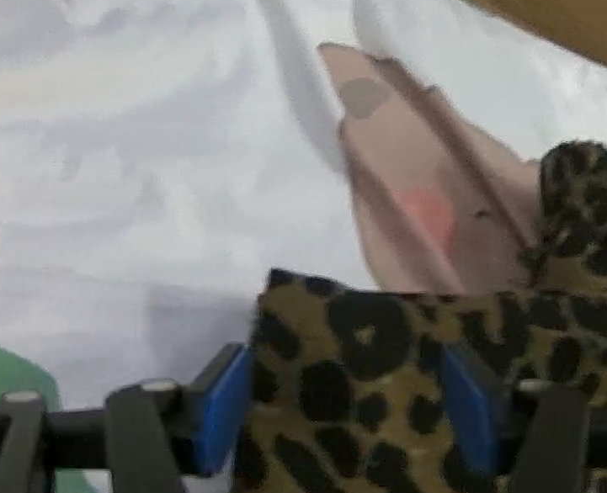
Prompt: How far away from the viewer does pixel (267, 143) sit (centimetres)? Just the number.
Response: 24.3

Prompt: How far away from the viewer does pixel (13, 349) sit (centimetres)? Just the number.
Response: 16.6

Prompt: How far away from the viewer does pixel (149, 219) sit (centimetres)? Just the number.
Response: 20.7

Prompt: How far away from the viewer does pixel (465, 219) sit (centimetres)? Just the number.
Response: 26.5

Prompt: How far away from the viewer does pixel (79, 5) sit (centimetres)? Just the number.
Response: 24.4

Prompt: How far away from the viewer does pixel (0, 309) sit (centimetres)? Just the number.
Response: 17.0

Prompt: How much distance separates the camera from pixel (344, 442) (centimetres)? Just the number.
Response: 17.3

